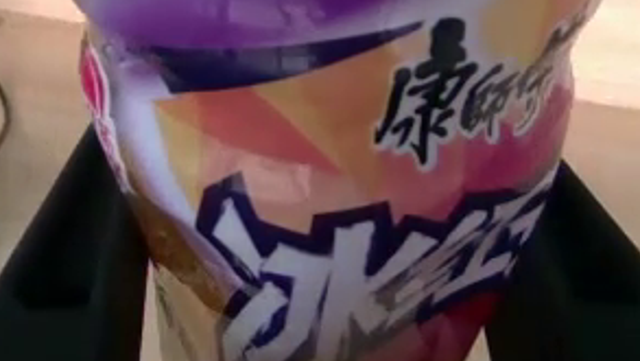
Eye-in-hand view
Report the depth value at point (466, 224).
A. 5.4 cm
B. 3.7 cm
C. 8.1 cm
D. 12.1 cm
C.
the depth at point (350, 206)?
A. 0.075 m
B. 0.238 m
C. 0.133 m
A.
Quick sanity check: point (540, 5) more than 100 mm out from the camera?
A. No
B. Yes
A.
